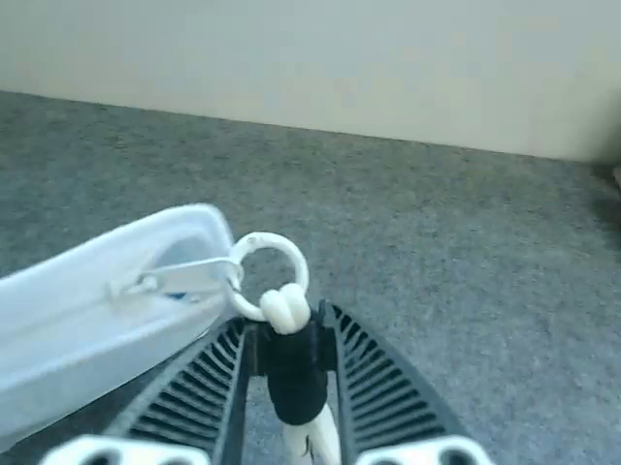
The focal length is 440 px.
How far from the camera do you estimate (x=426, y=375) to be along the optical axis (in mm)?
293

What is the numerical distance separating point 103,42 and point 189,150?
0.141 meters

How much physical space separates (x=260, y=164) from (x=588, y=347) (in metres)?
0.305

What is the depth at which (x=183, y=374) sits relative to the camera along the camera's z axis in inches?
3.68

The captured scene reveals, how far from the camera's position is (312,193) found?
15.45 inches

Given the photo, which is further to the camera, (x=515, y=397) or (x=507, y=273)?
(x=507, y=273)

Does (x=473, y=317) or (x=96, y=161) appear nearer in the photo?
(x=473, y=317)

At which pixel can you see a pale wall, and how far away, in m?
(340, 68), 0.430 m

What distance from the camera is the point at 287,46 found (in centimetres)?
41.7

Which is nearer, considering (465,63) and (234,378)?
(234,378)

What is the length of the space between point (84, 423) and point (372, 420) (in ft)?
0.763

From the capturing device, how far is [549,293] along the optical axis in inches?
13.70

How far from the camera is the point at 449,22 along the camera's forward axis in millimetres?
397

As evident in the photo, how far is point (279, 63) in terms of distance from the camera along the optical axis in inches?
16.87

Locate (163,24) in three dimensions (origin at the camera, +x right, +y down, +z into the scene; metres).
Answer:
(-0.147, -0.195, 0.411)

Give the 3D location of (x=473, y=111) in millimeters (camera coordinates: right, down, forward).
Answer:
(159, -126, 456)

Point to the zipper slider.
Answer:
[179, 276]

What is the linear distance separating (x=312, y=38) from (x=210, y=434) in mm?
398

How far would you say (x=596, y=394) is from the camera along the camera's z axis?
0.294 meters
